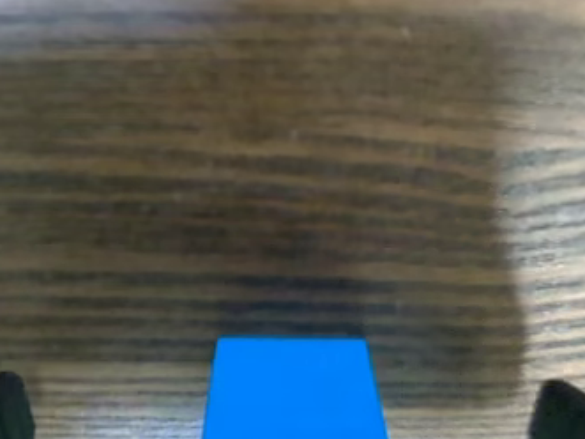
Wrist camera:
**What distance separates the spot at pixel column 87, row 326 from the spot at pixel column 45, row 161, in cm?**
2.9 centimeters

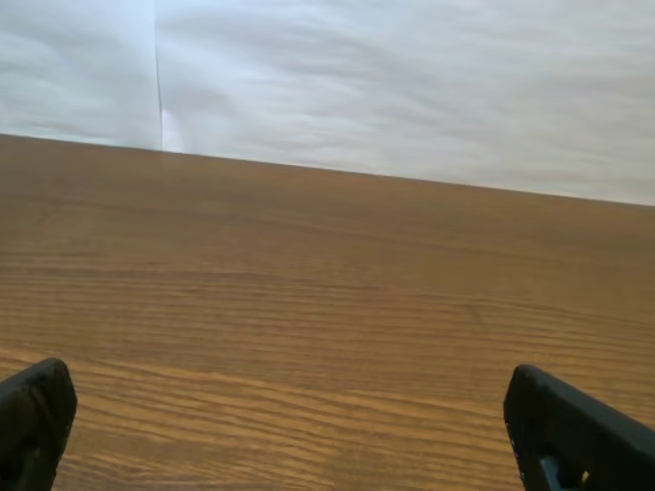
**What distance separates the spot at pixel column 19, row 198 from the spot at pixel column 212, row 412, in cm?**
37.0 centimeters

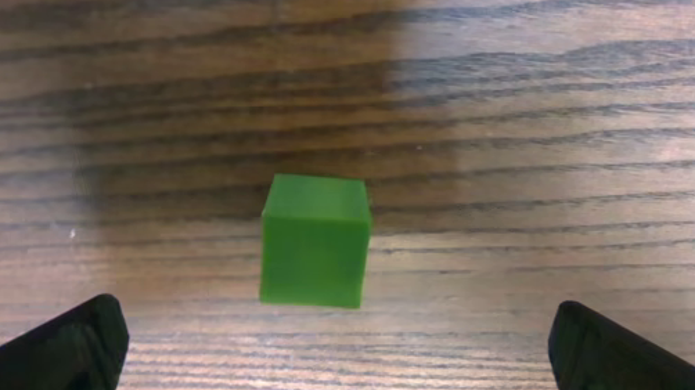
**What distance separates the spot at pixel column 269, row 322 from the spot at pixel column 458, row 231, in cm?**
6.8 centimeters

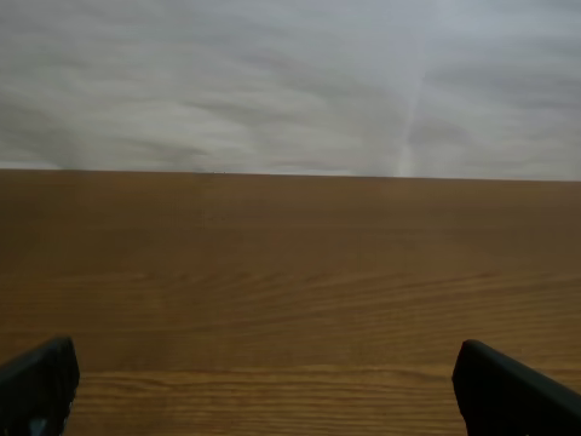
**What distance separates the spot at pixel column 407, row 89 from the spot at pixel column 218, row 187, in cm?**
32.3 centimeters

